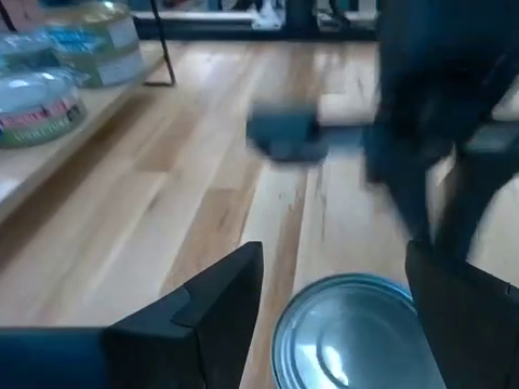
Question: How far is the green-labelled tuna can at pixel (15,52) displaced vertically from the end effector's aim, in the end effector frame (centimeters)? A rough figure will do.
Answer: up by 7 centimetres

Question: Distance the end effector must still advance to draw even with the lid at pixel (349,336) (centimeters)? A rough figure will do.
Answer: ~6 centimetres

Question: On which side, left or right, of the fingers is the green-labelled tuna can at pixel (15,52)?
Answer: left

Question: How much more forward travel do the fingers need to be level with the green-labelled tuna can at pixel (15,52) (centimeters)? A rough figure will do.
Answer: ~29 centimetres

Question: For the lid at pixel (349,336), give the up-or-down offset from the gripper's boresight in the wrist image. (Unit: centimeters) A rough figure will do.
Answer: down by 9 centimetres

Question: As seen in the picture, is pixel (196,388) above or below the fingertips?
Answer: below

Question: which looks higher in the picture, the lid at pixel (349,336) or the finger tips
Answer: the finger tips

